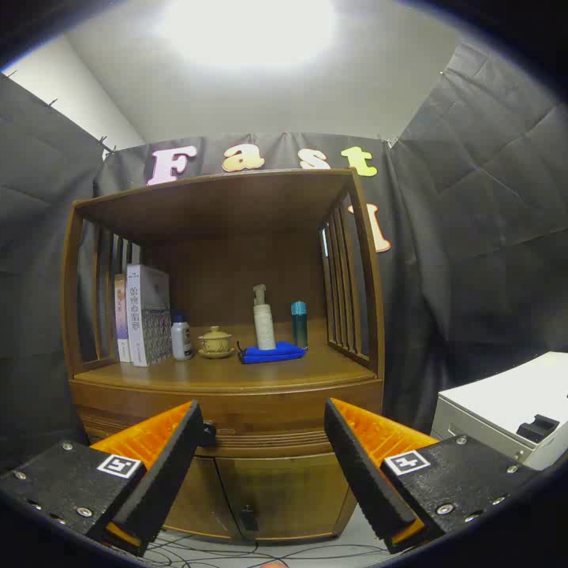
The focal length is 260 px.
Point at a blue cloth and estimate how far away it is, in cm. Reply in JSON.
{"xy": [286, 352], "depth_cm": 53.3}
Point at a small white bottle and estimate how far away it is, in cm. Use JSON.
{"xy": [262, 310], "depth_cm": 61.9}
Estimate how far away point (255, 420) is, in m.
0.33
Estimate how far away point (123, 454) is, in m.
0.08
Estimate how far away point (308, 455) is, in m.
0.32
